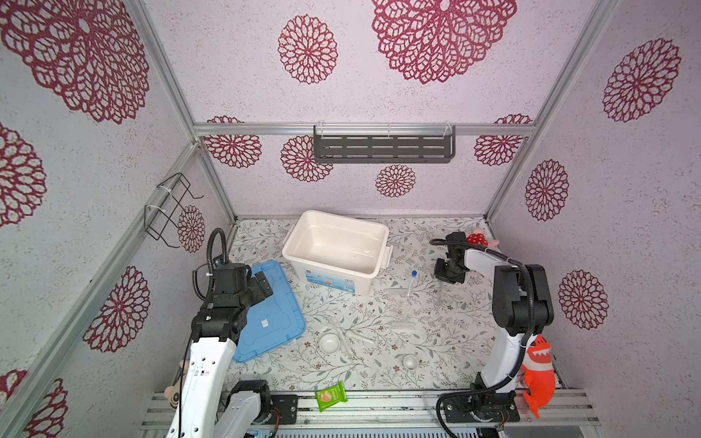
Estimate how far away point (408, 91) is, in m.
0.872
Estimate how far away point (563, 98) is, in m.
0.853
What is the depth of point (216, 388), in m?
0.450
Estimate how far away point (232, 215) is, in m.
1.251
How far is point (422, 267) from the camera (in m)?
1.071
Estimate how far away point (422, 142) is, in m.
0.958
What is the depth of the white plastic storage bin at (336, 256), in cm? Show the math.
Real size ≈ 28.0 cm
Endpoints: (330, 293), (342, 218)
Size in the image = √((342 − 330)² + (293 − 218)²) = 76 px
Focal length ≈ 270 px
Distance from the camera = focal length × real size ÷ size in the image = 270 × 28.0 ÷ 76 = 99.5 cm
